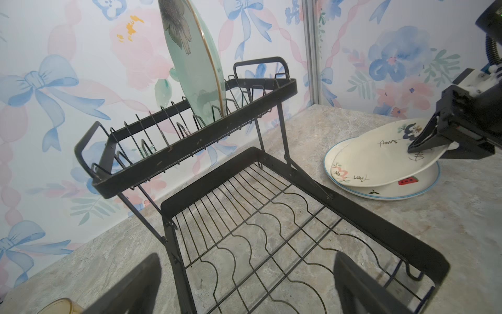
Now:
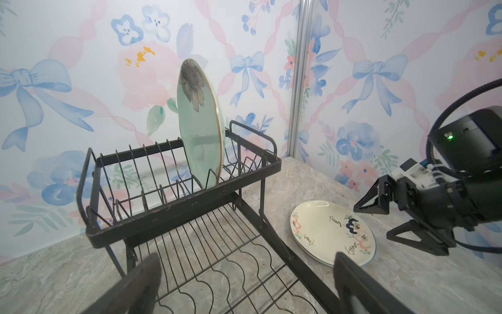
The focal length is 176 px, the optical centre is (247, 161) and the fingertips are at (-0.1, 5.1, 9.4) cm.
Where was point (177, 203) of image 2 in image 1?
[178, 142]
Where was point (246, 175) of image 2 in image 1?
[255, 102]
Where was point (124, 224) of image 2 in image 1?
[126, 170]
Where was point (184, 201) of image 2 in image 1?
[186, 139]
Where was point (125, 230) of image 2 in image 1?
[130, 177]
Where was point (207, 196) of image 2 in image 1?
[212, 132]
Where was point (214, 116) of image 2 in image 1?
[202, 43]
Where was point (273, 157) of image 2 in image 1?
[286, 80]
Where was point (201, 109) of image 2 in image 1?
[191, 46]
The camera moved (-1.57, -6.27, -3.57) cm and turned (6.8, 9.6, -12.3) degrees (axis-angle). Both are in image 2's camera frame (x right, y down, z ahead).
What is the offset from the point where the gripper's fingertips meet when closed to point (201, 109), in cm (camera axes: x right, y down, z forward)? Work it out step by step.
Match in image 1: (191, 46)
Lens distortion: small
Without the rotation = (191, 46) rotated by (-6.8, -9.6, 12.3) degrees = (186, 56)
Shift in y = 56 − 109 = -53 px
Pixels from centre = 56 − 161 = -105 px
Depth = (focal length × move down − pixels from centre × move ahead) / shift = (176 × (-6.27) − (-105) × (-3.57)) / (-53) = (-1103.52 − 374.85) / (-53) = -1478.37 / (-53) = 27.9 cm
Right of the camera ≈ -7.3 cm
Down from the camera ≈ -7.7 cm
Offset = (right, down, depth) − fingertips = (-7.3, -7.7, 27.9) − (-0.1, 5.1, 9.4) = (-7.2, -12.8, 18.5) cm
Would closing now pinch that exact spot? no
